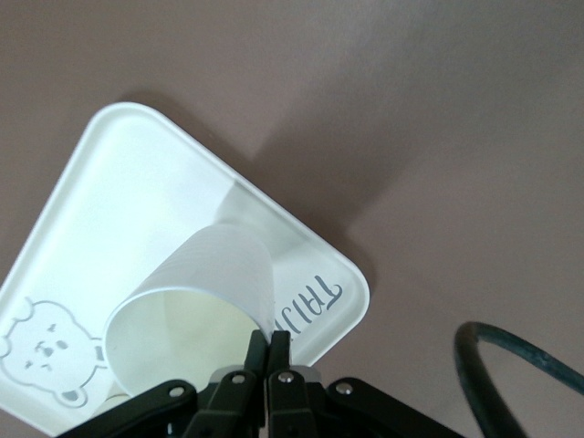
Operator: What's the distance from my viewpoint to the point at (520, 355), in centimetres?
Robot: approx. 25.3 centimetres
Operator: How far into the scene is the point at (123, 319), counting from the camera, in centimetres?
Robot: approx. 15.4 centimetres
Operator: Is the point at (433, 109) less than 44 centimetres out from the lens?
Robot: yes
